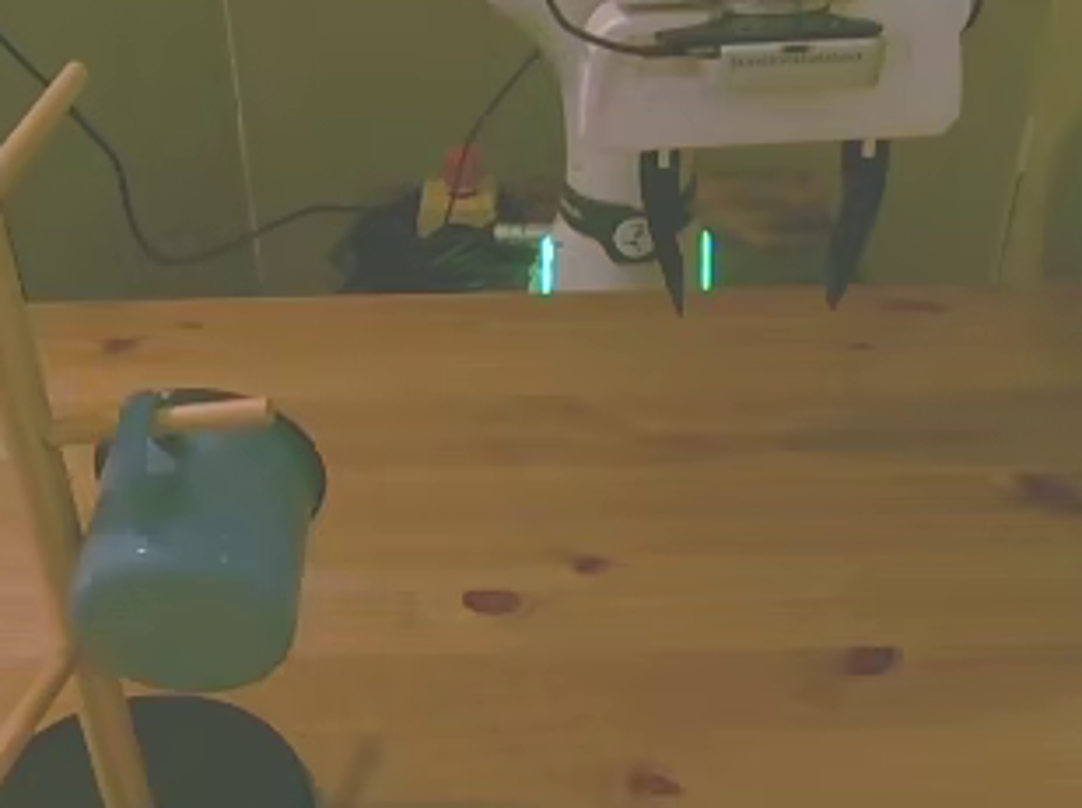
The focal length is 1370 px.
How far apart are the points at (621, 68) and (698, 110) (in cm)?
4.6
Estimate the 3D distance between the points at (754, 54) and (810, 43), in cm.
2.8
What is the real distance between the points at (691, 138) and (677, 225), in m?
0.051
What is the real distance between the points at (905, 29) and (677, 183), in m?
0.135
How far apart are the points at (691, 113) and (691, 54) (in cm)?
3.0
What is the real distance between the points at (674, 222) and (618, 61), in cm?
9.7
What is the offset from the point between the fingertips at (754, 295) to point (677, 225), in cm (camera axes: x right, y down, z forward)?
-4.9, -3.6, -2.9
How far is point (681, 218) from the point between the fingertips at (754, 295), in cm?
6.9
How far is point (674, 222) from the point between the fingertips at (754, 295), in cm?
7.0
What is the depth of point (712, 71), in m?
0.701
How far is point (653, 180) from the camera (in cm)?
73.5
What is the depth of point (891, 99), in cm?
70.3
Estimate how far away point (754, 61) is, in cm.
70.0
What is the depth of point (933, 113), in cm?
70.5
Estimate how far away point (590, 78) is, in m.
0.701
